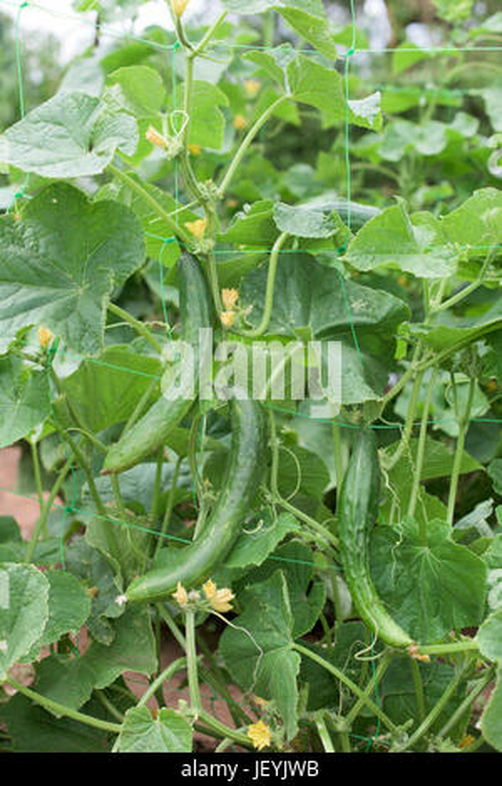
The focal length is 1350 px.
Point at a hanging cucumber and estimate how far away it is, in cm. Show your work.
Pixel: (360, 539)
Edge pixels: (360, 433), (379, 637)
Size in the image = sqrt((379 - 360)**2 + (637 - 433)**2) = 205 px
Physical size ~ 21.6 cm
Depth = focal length * physical size / size in the image = 1350 * 21.6 / 205 = 142.2 cm
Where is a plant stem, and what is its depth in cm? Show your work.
Pixel: (420, 449)
Edge pixels: (422, 539), (434, 368)
Size in the image = sqrt((434 - 422)**2 + (539 - 368)**2) = 171 px
Physical size ~ 18.8 cm
Depth = focal length * physical size / size in the image = 1350 * 18.8 / 171 = 148.4 cm
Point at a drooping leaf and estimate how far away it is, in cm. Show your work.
Pixel: (111, 385)
Edge pixels: (74, 410), (154, 358)
Size in the image = sqrt((154 - 74)**2 + (410 - 358)**2) = 95 px
Physical size ~ 11.5 cm
Depth = focal length * physical size / size in the image = 1350 * 11.5 / 95 = 163.4 cm
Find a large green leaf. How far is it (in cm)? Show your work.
Pixel: (265, 648)
Edge pixels: (256, 584), (288, 738)
Size in the image = sqrt((288 - 256)**2 + (738 - 584)**2) = 157 px
Physical size ~ 17.1 cm
Depth = focal length * physical size / size in the image = 1350 * 17.1 / 157 = 147.0 cm
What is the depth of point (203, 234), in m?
1.42
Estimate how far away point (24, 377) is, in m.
1.47
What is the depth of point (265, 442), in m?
1.44
